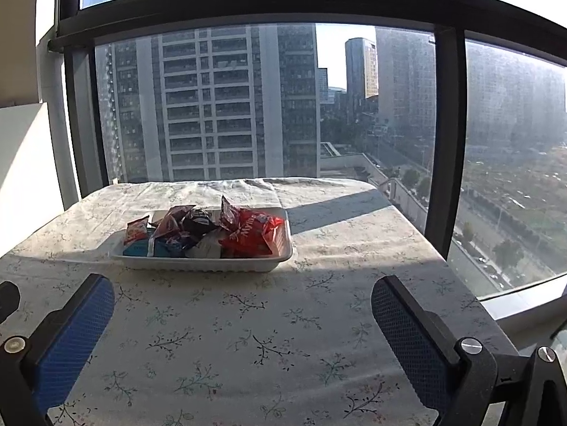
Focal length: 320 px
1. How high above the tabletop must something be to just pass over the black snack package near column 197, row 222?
approximately 7cm
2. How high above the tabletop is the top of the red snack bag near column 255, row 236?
approximately 6cm
